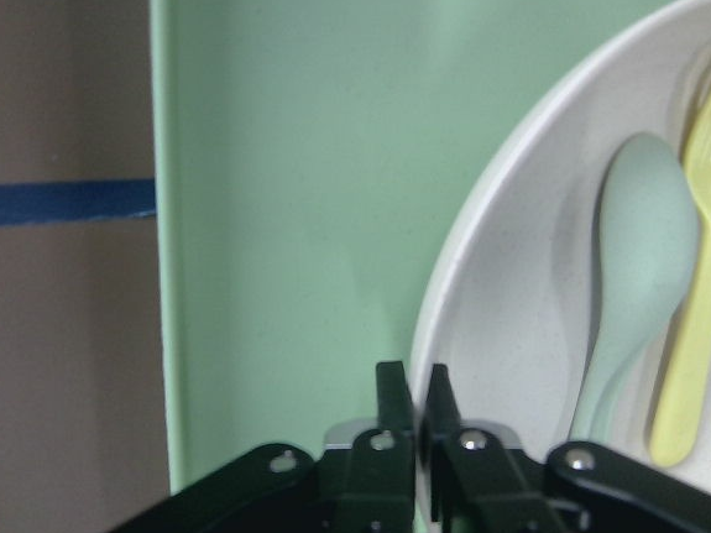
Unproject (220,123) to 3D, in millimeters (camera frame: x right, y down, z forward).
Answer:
(-32, -35, 140)

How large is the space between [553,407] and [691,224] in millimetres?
71

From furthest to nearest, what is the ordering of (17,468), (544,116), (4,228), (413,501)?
1. (17,468)
2. (4,228)
3. (544,116)
4. (413,501)

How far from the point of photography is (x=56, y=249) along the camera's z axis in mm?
162

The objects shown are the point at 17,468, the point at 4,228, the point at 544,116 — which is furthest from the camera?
the point at 17,468

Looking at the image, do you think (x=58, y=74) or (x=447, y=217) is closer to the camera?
(x=58, y=74)

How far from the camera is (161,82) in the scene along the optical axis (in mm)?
136

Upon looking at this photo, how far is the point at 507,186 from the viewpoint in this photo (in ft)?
0.473

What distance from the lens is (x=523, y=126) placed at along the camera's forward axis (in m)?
0.134

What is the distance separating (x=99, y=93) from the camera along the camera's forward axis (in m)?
0.152

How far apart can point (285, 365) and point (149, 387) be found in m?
0.045

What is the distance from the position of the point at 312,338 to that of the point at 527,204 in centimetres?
7.4

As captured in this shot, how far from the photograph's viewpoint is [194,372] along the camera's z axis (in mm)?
167

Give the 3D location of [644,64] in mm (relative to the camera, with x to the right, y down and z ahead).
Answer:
(76, -53, 150)

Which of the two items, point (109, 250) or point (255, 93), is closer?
point (255, 93)

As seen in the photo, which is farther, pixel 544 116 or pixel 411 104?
pixel 411 104

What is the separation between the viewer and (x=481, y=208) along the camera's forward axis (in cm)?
13.3

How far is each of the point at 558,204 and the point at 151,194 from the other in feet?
0.373

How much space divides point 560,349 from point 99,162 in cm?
14.6

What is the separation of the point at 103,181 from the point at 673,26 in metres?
0.153

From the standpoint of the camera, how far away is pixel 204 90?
139mm

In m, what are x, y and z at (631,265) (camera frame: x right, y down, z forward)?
(0.081, 0.000, 0.167)

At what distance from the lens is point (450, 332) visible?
0.154 meters
